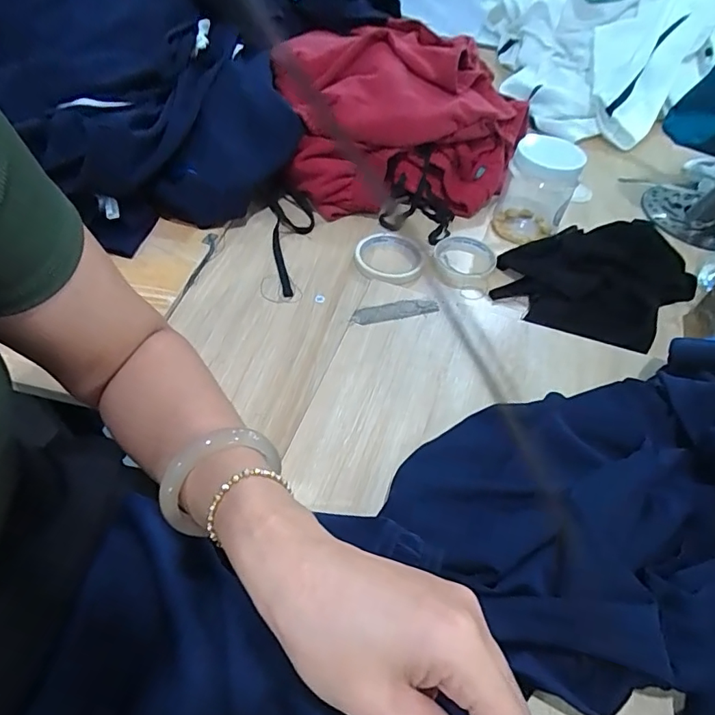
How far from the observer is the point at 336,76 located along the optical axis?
27.92 inches

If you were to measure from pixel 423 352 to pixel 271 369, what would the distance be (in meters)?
0.170

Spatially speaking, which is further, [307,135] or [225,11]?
[225,11]

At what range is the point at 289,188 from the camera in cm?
72.8

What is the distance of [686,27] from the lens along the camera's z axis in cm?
95.0

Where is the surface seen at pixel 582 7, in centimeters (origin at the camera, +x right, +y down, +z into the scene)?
(46.1, -71.6, 101.3)

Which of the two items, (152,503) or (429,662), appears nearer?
(429,662)

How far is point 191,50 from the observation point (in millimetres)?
686

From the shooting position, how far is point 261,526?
22.2 cm

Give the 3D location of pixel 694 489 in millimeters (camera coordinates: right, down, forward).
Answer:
(260, 102, 377)

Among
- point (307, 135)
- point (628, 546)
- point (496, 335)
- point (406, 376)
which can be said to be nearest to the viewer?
point (628, 546)

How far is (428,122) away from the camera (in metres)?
0.695

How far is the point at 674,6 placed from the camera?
3.090 ft

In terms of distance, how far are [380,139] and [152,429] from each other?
1.834ft

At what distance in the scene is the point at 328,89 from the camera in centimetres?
69.5

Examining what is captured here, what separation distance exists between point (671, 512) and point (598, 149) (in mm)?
773

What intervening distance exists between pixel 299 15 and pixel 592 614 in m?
0.899

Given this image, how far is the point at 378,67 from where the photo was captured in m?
0.686

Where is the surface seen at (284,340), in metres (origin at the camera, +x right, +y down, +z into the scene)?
(-0.086, -0.020, 0.578)

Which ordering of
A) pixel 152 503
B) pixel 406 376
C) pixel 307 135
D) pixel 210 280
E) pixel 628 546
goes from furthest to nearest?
1. pixel 307 135
2. pixel 210 280
3. pixel 406 376
4. pixel 152 503
5. pixel 628 546

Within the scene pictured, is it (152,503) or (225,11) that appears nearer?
(152,503)

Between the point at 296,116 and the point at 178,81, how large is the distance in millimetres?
159

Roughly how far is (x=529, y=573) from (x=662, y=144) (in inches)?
36.75
